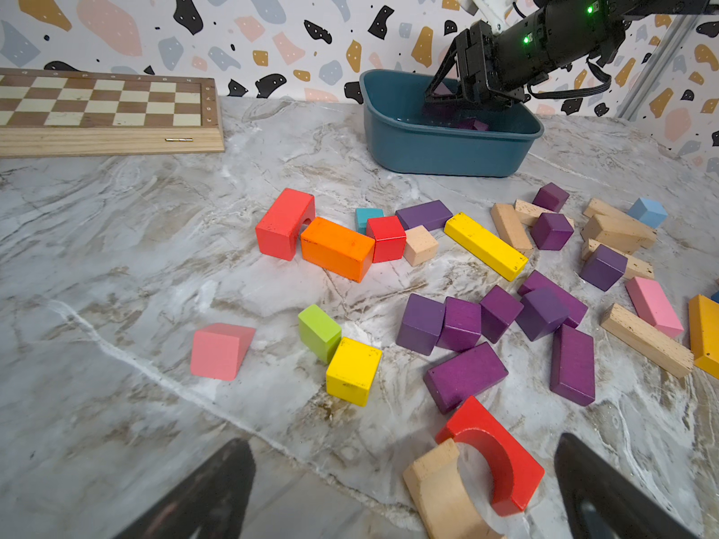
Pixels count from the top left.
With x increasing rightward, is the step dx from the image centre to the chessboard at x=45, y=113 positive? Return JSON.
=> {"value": "no"}
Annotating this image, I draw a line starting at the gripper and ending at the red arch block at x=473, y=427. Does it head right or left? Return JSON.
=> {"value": "right"}
